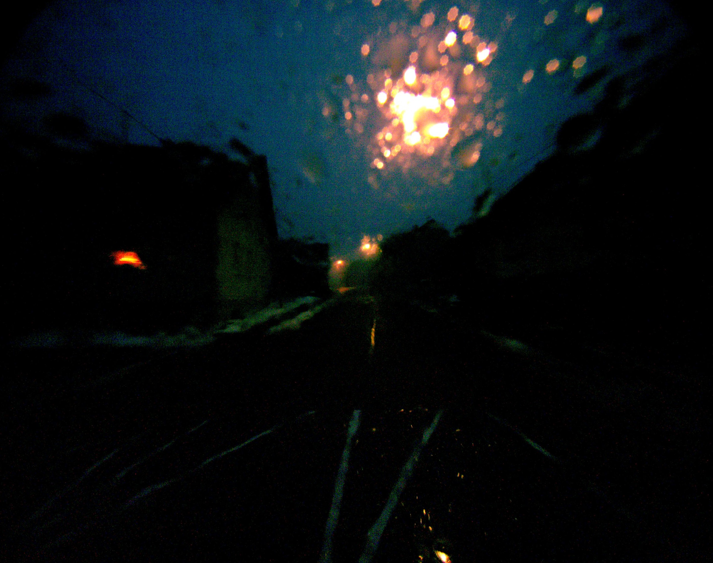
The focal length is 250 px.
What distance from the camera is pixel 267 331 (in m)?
9.21

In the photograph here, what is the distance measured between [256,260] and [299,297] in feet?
22.1

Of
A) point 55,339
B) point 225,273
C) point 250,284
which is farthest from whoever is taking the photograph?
point 250,284

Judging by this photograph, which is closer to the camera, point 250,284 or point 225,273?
point 225,273

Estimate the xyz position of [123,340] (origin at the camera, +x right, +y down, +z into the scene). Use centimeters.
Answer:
(-621, 149, 665)

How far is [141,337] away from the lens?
26.4ft

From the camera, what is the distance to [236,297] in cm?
1111

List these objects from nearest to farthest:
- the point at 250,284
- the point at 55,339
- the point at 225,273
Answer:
the point at 55,339, the point at 225,273, the point at 250,284

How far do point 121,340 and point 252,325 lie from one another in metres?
3.83

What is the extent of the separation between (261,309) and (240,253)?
445 cm

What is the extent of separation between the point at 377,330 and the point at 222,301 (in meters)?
5.98

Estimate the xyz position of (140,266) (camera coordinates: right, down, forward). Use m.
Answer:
(-7.34, -0.61, 8.46)

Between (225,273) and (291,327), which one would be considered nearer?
(291,327)

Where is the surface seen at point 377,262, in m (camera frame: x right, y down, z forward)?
(3.96, -4.35, 51.30)

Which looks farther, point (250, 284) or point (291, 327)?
point (250, 284)

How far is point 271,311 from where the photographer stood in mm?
14066

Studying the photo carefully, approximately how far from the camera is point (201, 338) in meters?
7.84

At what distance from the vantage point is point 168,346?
6473 millimetres

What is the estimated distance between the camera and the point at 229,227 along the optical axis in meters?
10.1

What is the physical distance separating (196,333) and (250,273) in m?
5.95

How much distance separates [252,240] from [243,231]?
62.9 inches

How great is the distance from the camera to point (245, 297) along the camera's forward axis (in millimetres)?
12377

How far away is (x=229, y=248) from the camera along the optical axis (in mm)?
10260
